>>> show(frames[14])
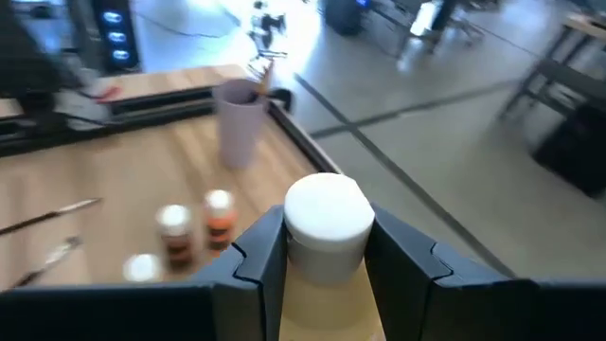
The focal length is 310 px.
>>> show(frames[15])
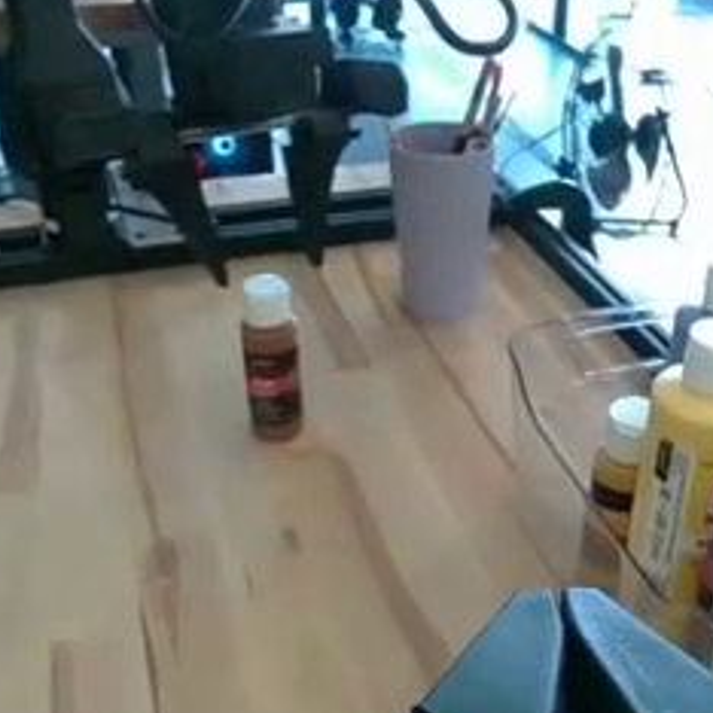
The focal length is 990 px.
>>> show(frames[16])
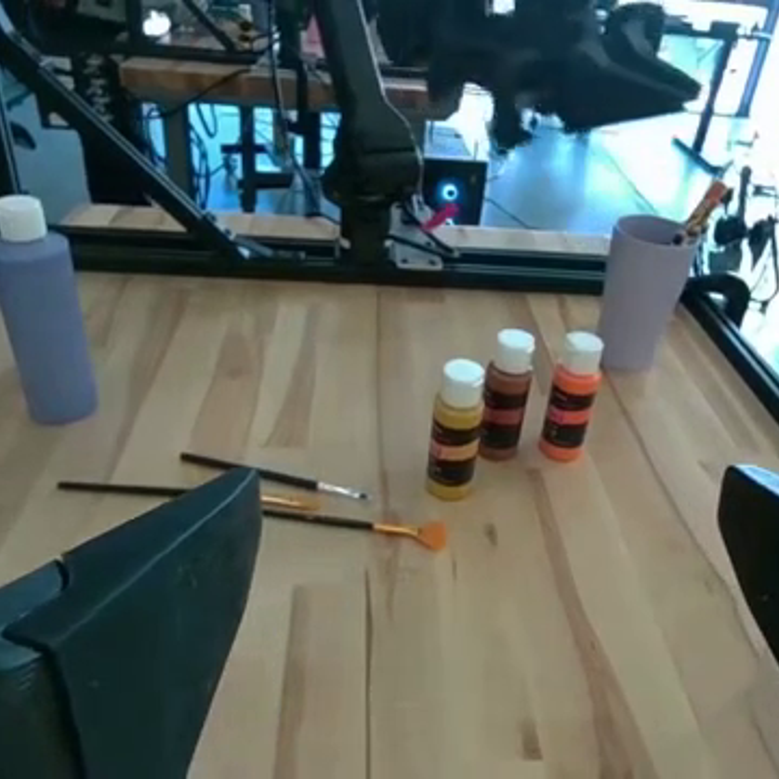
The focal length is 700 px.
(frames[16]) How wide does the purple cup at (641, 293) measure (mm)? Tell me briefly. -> It measures about 65 millimetres.
